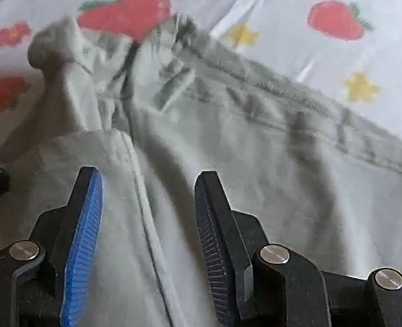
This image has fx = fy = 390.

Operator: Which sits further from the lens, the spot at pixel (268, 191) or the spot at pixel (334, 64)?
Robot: the spot at pixel (334, 64)
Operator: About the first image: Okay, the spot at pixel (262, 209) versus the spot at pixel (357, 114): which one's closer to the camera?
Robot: the spot at pixel (262, 209)
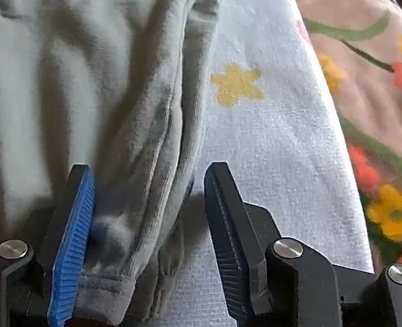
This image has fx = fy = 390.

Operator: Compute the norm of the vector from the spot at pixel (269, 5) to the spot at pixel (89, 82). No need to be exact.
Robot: 0.11 m
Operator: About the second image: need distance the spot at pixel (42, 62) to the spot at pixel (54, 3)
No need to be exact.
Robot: 0.04 m
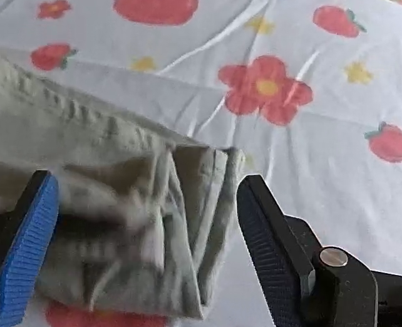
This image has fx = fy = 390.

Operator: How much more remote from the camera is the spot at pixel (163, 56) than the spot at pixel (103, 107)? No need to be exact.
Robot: 0.04 m
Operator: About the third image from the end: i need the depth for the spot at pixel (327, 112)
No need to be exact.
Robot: 0.22 m
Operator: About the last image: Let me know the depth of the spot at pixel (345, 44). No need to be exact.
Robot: 0.31 m
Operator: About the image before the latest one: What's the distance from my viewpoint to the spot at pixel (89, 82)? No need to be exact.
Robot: 0.15 m
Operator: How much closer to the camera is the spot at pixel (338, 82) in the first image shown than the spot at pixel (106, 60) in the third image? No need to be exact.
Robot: 0.04 m
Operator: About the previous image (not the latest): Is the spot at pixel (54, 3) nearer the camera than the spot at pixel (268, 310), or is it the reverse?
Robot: the spot at pixel (268, 310)
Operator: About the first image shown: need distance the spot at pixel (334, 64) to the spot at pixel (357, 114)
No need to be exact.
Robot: 0.05 m
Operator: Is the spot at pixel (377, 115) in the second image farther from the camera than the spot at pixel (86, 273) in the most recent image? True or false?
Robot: true
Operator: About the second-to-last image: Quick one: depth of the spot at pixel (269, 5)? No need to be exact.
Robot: 0.20 m
